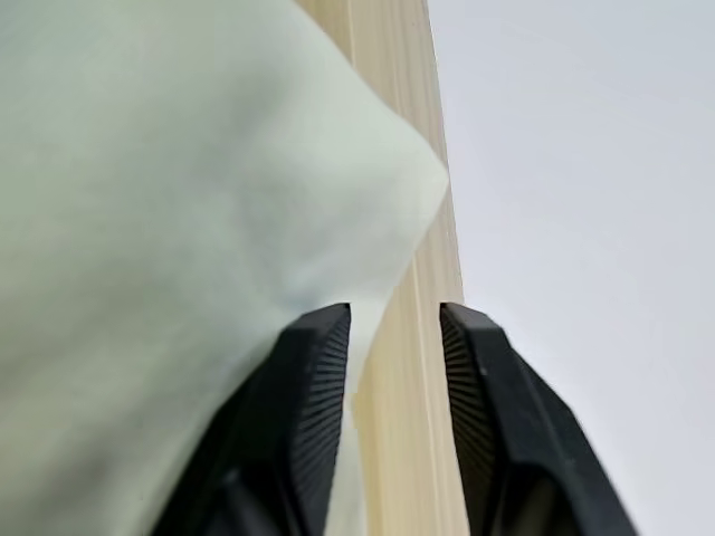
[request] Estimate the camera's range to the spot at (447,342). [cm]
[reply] ~8.1 cm.
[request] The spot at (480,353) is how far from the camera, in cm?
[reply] ~6.6 cm.
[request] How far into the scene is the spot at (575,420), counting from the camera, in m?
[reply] ~0.062 m.
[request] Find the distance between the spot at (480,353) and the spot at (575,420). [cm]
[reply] ~2.0 cm.
